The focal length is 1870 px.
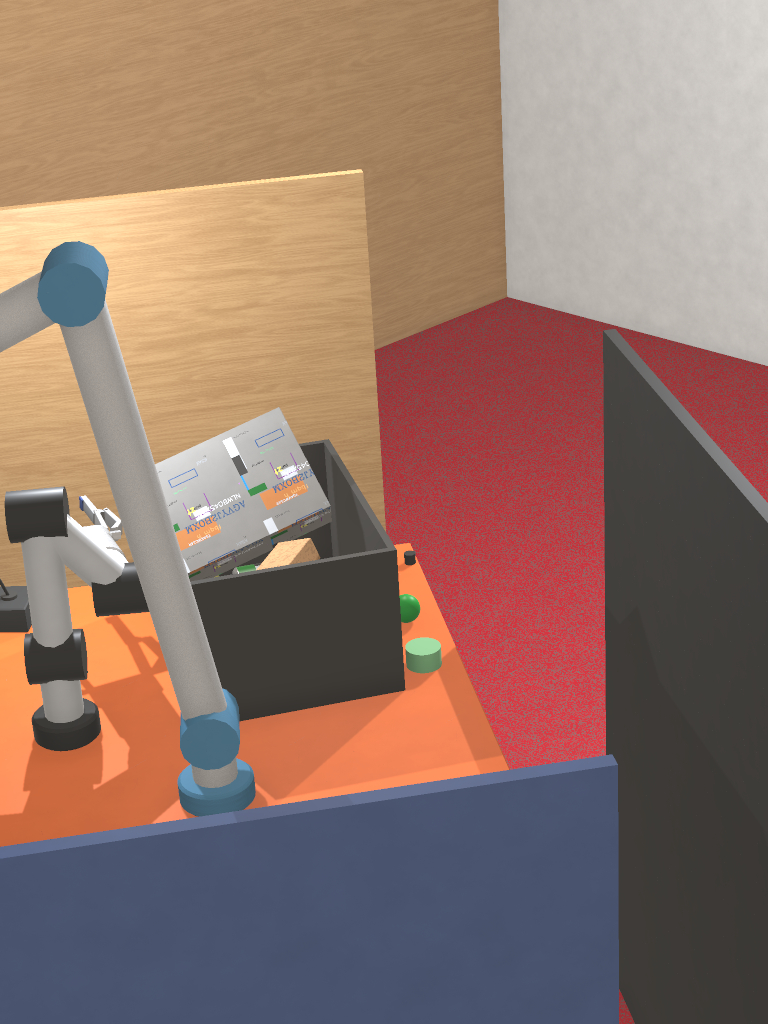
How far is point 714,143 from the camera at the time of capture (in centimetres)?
594.4

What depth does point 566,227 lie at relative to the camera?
652.5cm

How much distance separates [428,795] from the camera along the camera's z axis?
1864mm

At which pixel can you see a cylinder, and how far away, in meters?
(423, 655), 2.632 meters

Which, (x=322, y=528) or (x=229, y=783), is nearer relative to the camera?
(x=229, y=783)

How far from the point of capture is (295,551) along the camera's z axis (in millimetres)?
2575

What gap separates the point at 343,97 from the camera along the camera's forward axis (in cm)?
601.3

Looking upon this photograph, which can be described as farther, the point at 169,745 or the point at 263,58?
the point at 263,58

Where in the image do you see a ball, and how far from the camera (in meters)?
(409, 608), 2.754 meters

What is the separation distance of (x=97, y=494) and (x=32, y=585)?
789 millimetres

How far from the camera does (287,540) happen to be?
8.854 ft

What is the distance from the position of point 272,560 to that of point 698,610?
0.602m

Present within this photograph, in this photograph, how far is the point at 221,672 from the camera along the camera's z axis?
2.519 m

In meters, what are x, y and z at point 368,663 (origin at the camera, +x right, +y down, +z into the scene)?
(-0.021, 0.208, 2.572)

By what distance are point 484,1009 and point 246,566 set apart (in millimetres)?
996

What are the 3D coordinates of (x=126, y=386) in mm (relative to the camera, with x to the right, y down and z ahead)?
(-293, -143, 2130)

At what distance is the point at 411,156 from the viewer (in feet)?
20.682

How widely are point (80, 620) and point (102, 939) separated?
102.9 centimetres

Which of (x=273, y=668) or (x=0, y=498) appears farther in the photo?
(x=0, y=498)
